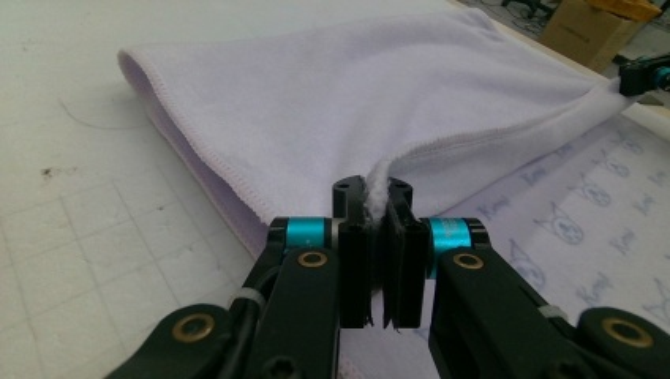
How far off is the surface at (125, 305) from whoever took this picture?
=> 11.6 cm, roughly.
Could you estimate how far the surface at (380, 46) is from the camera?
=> Close to 28.2 cm.
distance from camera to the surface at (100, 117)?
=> It's about 17.6 cm away.
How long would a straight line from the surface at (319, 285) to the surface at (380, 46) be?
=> Close to 26.0 cm.
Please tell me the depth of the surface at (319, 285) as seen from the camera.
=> It's 6.3 cm away.
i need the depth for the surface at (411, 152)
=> The depth is 15.4 cm.
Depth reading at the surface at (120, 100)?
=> Its depth is about 18.9 cm.
